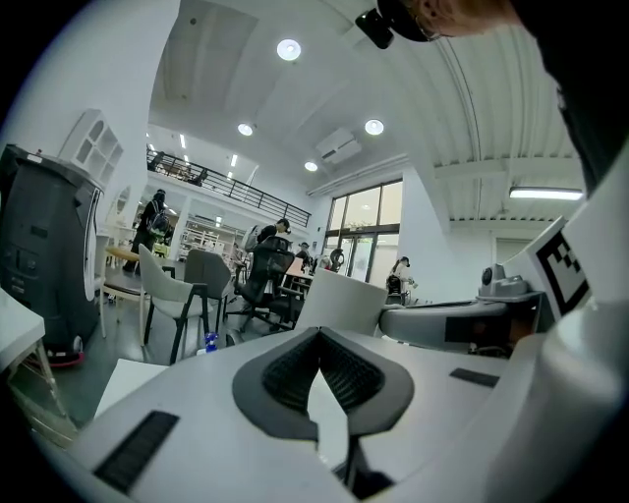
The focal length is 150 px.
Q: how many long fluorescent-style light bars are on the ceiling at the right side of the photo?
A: There is one light bar on the right side.
Q: I need to know which is nearer the camera, the point @ (x=342, y=305) or point (x=411, y=217).
A: point @ (x=342, y=305)
Q: Looking at this photo, what's the depth of point (x=262, y=244)? Answer in cm. Just the number.
A: 148
Q: Quick one: depth of point (x=389, y=195)? Answer in cm. Just the number.
A: 439
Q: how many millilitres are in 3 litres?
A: 3000 millilitres
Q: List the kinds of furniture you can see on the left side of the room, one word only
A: chairs
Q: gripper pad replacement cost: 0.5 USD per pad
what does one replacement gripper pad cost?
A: 0.5 USD per pad
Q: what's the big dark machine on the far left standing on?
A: the floor
